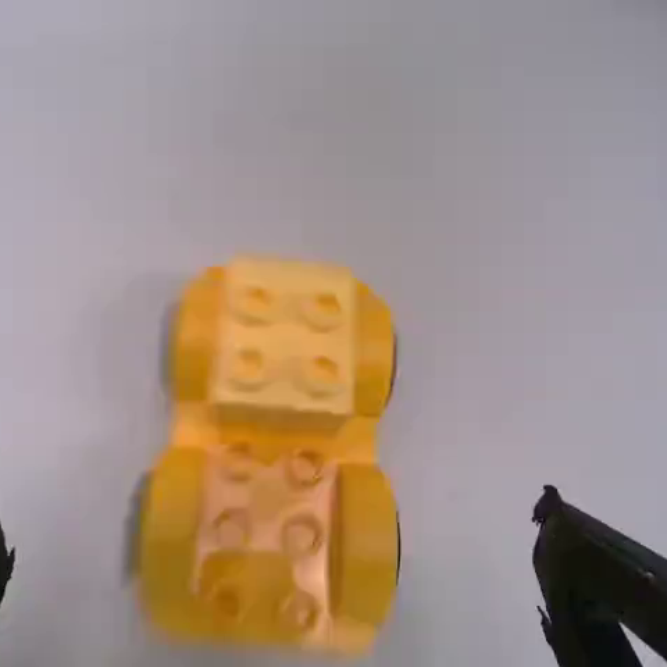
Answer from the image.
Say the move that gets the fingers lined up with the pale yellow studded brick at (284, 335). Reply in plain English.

3 mm to the right and 16 mm up should do it.

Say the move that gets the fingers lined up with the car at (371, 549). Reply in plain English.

22 mm to the right and 22 mm down should do it.

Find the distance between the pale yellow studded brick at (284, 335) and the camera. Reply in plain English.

Approximately 130 mm.

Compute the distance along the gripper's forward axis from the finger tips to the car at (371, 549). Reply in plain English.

Roughly 17 mm.

